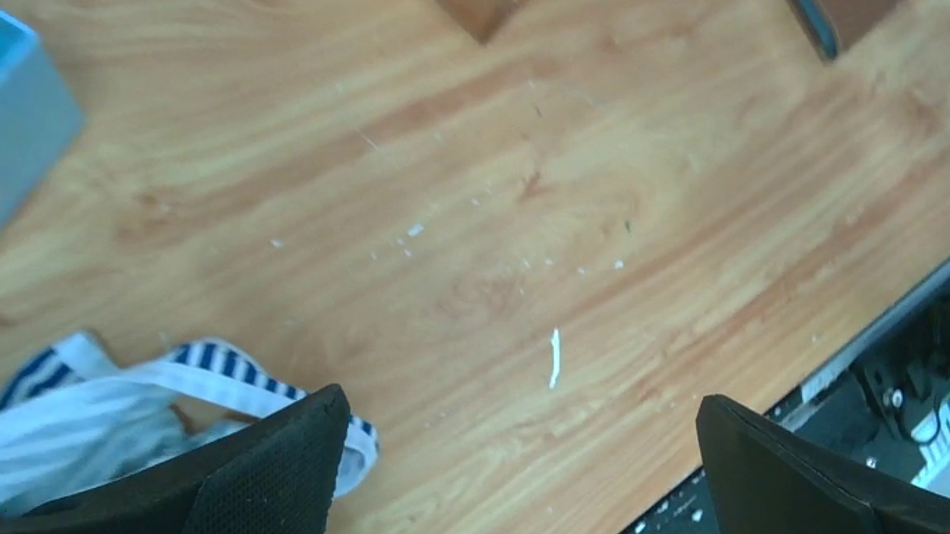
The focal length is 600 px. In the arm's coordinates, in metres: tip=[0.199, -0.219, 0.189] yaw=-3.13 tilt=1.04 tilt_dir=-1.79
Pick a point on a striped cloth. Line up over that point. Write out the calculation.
Striped cloth: at (81, 425)
Spot straight below the gripper: (399, 401)
Error right in the picture ≈ -0.129 m
Error up in the picture ≈ -0.013 m
Picture right, in the arm's axes = (cos(yaw), sin(yaw)) = (cos(-3.13), sin(-3.13)) = (-1.000, -0.012)
Picture up, in the arm's axes = (-sin(yaw), cos(yaw)) = (0.012, -1.000)
Move = error right * picture right + error up * picture up = -0.129 * (-1.000, -0.012) + (-0.013) * (0.012, -1.000) = (0.129, 0.015) m
New position = tip + move = (0.199, -0.219) + (0.129, 0.015) = (0.328, -0.204) m
Length of the move = sqrt(0.129^2 + 0.015^2) = 0.130 m
Lined up before the move (within 0.02 m)? 0.130 >= 0.02, so no
